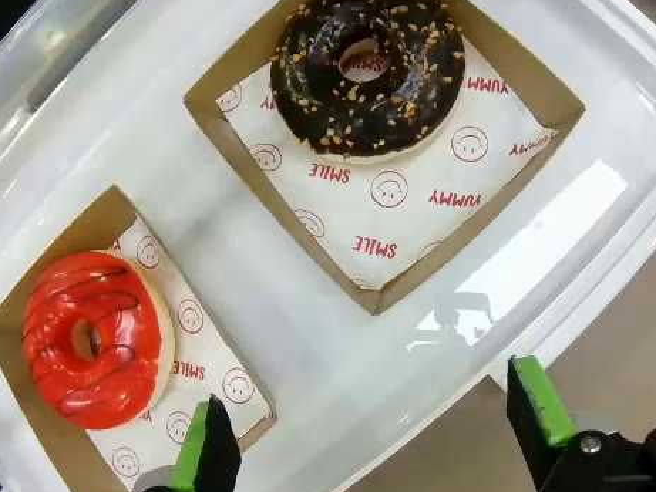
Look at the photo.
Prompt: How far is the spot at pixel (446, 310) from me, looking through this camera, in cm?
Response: 23.5 cm

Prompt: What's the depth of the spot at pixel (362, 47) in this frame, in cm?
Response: 24.8 cm

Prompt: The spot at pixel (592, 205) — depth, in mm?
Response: 227 mm

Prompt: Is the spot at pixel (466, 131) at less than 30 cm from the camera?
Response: Yes

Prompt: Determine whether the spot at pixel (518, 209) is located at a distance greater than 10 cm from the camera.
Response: Yes

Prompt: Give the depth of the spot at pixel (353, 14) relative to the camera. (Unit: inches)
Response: 9.4 in

